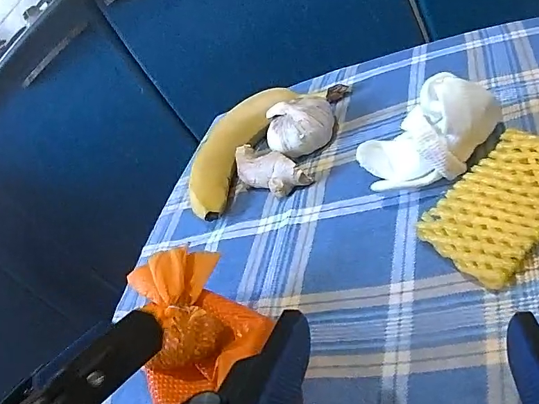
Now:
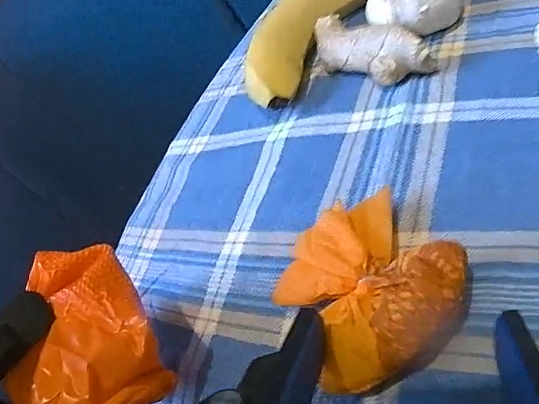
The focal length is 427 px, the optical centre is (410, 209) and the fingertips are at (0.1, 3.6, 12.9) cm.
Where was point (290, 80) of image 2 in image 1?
[219, 198]
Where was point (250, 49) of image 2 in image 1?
[192, 175]
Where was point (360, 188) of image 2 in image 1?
[262, 272]
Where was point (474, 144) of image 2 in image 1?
[331, 234]
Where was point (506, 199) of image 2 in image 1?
[347, 269]
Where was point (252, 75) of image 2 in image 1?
[193, 196]
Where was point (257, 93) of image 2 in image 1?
[197, 210]
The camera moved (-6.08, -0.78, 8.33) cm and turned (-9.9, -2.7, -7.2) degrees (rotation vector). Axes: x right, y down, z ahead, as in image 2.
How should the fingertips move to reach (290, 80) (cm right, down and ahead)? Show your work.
In image 1: (219, 198)
Lens distortion: too large to triangulate
Depth by eye: about 21.4 cm
Right of the camera: about -6.4 cm
Down from the camera: about -6.9 cm
From the fingertips = (right, down, depth) - fingertips = (-6.4, -6.9, 21.4) - (0.1, 3.6, 12.9) = (-6.5, -10.5, 8.5) cm
Would closing now pinch that exact spot? no
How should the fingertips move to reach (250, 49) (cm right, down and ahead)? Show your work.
In image 1: (192, 175)
Lens distortion: too large to triangulate
Depth by eye: about 22.3 cm
Right of the camera: about -9.3 cm
Down from the camera: about -9.3 cm
From the fingertips = (right, down, depth) - fingertips = (-9.3, -9.3, 22.3) - (0.1, 3.6, 12.9) = (-9.4, -12.9, 9.4) cm
Would closing now pinch that exact spot? no
